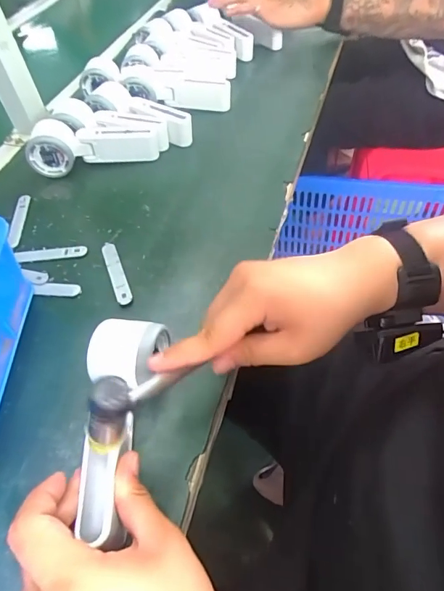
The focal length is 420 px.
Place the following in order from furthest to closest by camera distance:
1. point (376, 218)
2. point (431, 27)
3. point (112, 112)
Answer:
point (376, 218) → point (431, 27) → point (112, 112)

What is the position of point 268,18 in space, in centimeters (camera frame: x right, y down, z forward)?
(7.9, -46.7, 70.5)

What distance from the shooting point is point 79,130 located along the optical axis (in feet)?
1.821

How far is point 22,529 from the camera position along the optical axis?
0.732ft

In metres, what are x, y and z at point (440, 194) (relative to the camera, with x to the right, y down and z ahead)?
(0.518, -0.240, 0.993)

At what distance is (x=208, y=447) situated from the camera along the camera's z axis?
33.0 cm

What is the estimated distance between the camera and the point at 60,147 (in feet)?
1.762

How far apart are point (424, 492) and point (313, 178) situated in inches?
34.94

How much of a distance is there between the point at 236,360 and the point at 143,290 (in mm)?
153

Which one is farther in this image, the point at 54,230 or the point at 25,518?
the point at 54,230

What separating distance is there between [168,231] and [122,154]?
15.9cm

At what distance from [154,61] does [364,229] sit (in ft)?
2.329

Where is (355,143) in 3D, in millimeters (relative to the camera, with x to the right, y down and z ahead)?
(327, -371, 1025)

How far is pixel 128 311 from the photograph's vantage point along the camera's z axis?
0.413 metres

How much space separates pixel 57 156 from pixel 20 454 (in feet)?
1.236

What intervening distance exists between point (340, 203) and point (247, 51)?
472 mm

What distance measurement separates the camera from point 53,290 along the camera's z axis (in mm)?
438

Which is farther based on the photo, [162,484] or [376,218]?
[376,218]

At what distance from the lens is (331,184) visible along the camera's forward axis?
41.27 inches

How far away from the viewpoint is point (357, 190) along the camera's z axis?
104.4 cm

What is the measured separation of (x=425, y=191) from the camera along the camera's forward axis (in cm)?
99.4

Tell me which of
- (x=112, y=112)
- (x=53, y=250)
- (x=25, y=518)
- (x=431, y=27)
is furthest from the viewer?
(x=431, y=27)

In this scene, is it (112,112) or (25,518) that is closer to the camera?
(25,518)
